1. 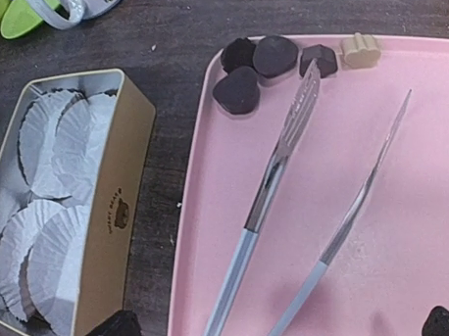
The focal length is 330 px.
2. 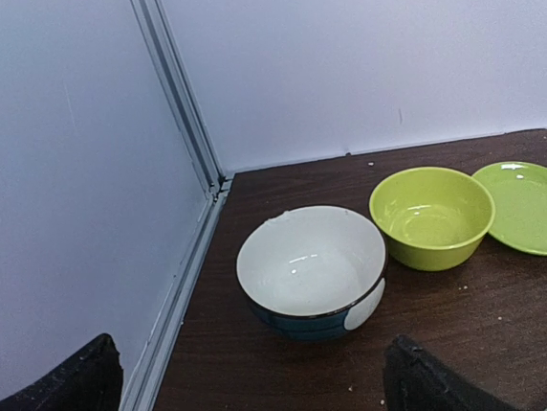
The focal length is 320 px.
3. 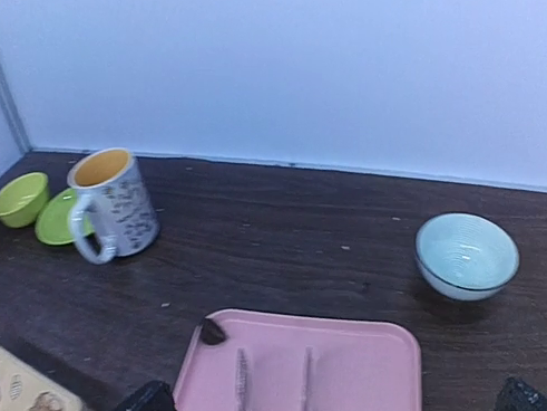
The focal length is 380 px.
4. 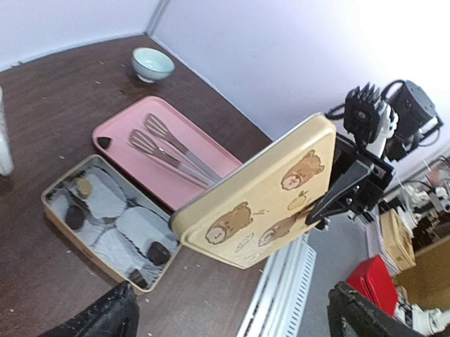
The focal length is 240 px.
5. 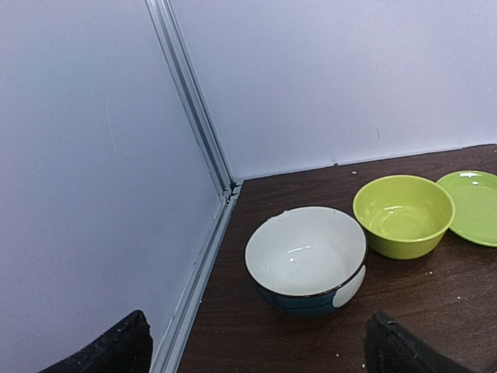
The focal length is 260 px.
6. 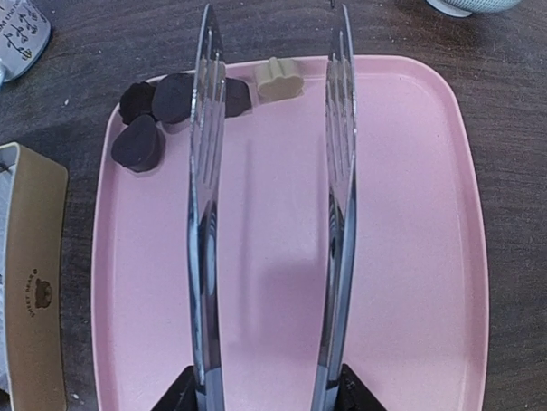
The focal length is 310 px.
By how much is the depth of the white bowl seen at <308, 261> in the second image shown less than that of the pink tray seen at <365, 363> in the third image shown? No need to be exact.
3 inches
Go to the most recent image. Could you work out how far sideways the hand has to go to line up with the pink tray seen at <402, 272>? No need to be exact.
Right: 3 inches
